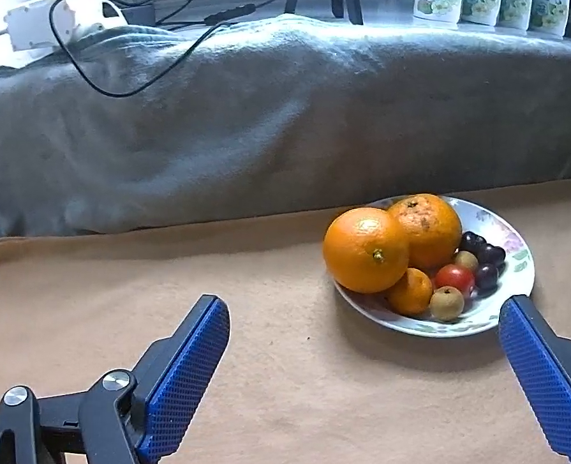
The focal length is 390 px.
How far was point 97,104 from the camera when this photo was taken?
0.32m

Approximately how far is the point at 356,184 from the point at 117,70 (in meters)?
0.25

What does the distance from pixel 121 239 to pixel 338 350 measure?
9.81 inches

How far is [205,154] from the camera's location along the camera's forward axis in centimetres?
34.3

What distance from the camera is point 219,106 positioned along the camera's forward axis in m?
0.33

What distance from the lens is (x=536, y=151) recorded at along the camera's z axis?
37.5 cm

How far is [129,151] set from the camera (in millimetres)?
338

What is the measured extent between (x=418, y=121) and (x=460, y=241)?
0.395 feet

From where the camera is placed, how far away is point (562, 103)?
33.7cm

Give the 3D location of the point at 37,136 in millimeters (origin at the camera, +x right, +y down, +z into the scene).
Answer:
(-262, -87, 339)

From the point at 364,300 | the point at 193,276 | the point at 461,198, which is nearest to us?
the point at 364,300

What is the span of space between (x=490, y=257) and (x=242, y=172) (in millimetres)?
231

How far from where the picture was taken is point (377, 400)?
24.6cm

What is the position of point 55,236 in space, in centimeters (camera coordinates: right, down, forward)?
(-26.0, 1.1, 38.4)

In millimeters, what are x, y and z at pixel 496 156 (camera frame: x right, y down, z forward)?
(227, -81, 375)

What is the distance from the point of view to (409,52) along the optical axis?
1.009 ft

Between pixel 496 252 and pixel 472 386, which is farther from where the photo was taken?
pixel 496 252

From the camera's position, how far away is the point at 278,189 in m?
0.36

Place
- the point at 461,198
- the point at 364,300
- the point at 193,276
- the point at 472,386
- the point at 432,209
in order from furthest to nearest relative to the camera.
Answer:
the point at 461,198
the point at 193,276
the point at 432,209
the point at 364,300
the point at 472,386

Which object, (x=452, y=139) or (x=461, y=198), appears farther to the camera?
(x=461, y=198)

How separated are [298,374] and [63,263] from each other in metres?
0.28

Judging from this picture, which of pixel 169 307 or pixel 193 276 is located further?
pixel 193 276

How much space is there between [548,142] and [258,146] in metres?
0.33
